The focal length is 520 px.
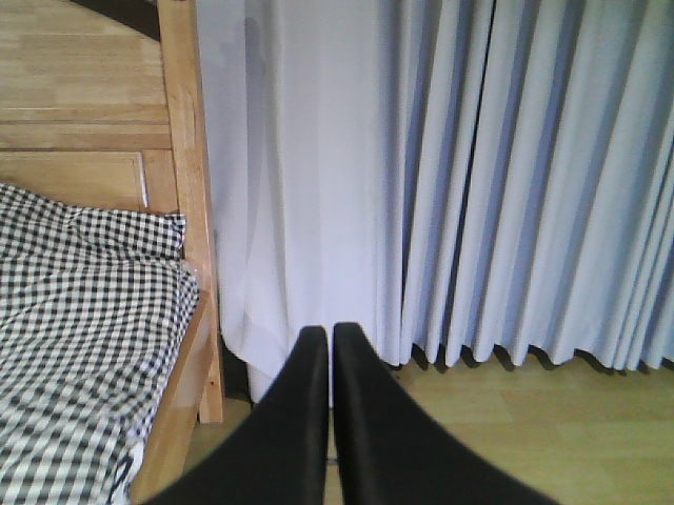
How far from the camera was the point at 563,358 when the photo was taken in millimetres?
1585

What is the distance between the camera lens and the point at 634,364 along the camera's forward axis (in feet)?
5.135

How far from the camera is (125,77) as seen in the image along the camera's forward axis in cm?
104.2

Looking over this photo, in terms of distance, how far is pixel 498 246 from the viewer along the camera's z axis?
1.440 meters

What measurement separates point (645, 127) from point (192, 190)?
1143mm

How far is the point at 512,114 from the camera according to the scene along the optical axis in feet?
4.367

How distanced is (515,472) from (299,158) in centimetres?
90.8

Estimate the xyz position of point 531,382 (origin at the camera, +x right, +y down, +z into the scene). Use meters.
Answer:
(0.607, 0.451, 1.557)

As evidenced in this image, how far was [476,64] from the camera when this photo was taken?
1241 mm

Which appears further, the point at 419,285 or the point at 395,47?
the point at 419,285

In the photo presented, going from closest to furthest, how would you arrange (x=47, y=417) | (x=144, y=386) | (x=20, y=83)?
(x=47, y=417)
(x=144, y=386)
(x=20, y=83)

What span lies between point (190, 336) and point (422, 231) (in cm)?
66.9

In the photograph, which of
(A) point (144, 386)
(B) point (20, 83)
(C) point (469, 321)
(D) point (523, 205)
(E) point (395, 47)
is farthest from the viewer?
(C) point (469, 321)

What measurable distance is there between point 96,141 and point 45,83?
5.50 inches

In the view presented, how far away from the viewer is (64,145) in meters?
1.081

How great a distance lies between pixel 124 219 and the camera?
1.112 m

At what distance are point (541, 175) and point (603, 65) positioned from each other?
29.8 centimetres

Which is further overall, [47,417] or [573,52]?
[573,52]

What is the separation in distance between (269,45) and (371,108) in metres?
0.263

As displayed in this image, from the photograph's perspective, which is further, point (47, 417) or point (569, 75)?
point (569, 75)

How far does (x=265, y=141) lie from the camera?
120.5 centimetres

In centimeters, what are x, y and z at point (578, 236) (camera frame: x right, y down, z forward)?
(69.9, 1.7, 145.7)

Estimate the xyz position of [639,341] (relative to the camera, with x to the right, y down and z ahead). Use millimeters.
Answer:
(913, 325, 1535)
